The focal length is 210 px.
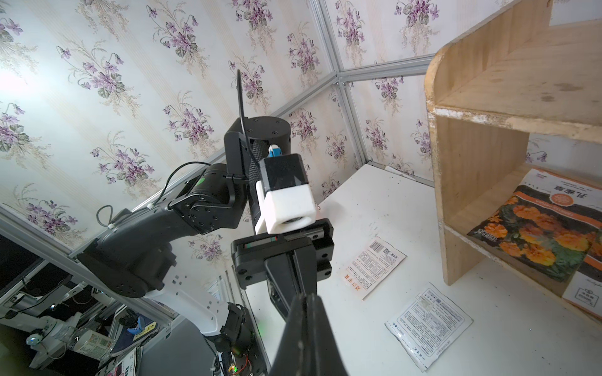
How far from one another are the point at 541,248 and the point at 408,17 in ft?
1.776

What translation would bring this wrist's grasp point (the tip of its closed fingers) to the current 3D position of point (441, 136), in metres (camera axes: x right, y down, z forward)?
(0.191, -0.116, 0.197)

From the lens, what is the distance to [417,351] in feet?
1.435

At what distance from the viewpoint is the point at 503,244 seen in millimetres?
313

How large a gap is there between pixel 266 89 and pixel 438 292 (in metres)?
0.740

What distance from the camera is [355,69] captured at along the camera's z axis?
75.0cm

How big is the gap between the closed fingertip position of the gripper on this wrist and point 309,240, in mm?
104

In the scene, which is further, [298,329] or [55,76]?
[55,76]

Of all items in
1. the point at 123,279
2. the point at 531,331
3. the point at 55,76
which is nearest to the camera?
the point at 123,279

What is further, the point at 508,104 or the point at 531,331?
the point at 531,331

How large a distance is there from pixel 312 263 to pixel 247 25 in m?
0.716

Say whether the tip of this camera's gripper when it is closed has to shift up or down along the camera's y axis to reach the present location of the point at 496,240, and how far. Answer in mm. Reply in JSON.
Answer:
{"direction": "down", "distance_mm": 26}

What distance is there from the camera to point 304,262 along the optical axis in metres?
0.186

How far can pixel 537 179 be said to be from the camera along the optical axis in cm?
35.5

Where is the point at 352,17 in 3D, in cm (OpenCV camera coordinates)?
(15.3, -48.9, 65.2)

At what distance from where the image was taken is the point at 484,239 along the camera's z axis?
1.076 ft

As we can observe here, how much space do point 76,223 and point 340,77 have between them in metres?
0.951

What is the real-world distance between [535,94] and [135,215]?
0.521 metres

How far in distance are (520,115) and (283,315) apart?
0.274 metres

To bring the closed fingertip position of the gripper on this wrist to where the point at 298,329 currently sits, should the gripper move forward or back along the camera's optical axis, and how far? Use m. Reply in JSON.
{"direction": "back", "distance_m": 0.021}

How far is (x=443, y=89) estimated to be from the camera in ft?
0.858

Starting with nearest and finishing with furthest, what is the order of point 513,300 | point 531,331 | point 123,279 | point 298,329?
point 298,329 < point 123,279 < point 531,331 < point 513,300

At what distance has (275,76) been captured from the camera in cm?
72.8

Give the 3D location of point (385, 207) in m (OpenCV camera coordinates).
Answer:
(0.290, 0.069, 0.746)

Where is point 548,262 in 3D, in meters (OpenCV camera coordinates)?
(0.322, 0.093, 0.277)

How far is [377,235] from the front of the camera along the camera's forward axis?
0.678m

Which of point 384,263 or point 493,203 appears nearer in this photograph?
point 493,203
